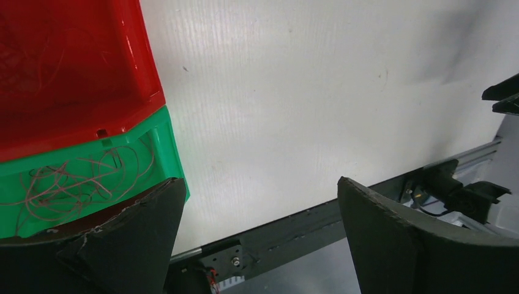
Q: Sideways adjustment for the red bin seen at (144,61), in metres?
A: 0.103 m to the left.
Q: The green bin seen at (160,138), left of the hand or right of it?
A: Left.
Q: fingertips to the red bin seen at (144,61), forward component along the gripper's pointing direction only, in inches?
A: 5.0 in.
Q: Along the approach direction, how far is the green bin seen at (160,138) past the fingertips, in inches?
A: 4.0 in.
